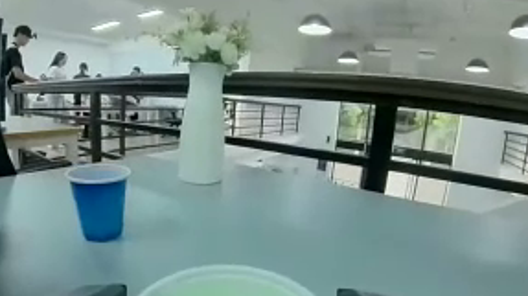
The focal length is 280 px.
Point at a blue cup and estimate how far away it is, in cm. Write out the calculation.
Pixel: (98, 201)
Opposite edges: (74, 203), (124, 203)
Span in the image = 124 - 74 = 50 px
Real span ≈ 5.4 cm
Distance = focal length · real span / span in the image = 280 · 5.4 / 50 = 30.2 cm
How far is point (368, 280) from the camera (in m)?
0.260
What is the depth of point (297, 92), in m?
0.815
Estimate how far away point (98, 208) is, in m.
0.282
